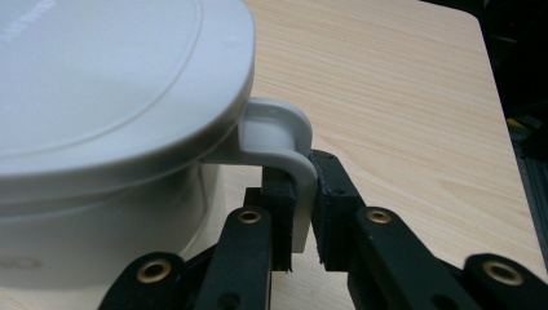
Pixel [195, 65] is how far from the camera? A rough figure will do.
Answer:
~3 in
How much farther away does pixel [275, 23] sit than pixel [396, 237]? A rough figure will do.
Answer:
~10 in
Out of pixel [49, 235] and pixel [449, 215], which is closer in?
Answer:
Pixel [49, 235]
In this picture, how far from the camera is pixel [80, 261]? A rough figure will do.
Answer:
~3 in
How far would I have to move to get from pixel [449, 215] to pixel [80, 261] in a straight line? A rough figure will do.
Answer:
~8 in
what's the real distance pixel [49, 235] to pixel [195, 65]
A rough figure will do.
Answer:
~2 in
